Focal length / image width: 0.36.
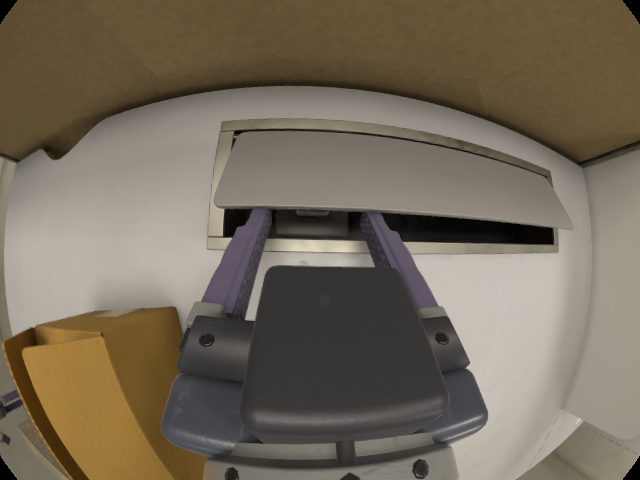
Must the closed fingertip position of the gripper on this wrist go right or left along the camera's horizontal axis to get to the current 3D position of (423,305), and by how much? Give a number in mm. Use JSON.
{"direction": "right", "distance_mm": 43}

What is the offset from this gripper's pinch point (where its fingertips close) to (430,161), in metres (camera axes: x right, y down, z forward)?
(0.101, -0.051, 0.017)

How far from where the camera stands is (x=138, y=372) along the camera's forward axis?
10.3cm

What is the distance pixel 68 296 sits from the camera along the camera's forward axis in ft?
0.54

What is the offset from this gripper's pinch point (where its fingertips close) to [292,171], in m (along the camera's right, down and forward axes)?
(-0.018, -0.031, -0.004)

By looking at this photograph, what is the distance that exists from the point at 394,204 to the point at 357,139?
0.252 feet

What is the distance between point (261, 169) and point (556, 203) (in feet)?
1.14

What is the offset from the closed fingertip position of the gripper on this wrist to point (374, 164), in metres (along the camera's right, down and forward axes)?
(0.045, -0.040, 0.006)

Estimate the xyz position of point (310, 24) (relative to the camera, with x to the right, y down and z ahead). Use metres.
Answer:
(-0.007, -0.167, 0.125)

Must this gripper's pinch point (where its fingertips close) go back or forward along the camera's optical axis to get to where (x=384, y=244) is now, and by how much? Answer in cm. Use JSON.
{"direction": "back", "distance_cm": 4.7}

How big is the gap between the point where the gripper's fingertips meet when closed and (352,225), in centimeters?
11.7

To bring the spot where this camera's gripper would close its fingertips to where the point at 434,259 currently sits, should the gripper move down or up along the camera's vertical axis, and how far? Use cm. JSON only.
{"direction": "down", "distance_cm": 3.7}

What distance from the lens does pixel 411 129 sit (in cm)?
19.9

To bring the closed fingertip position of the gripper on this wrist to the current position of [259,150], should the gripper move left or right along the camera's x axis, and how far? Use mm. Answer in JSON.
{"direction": "left", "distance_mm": 47}

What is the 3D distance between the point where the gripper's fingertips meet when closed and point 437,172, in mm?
111

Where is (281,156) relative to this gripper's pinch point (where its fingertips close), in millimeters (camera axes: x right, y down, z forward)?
(-28, -46, 4)

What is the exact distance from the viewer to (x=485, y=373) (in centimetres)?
19.1

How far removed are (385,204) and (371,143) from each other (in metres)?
0.07

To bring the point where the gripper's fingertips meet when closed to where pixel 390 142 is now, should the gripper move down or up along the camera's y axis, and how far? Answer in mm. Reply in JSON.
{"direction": "up", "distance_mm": 70}

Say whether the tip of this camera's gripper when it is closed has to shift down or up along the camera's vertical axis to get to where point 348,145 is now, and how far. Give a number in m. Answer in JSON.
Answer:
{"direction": "up", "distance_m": 0.061}
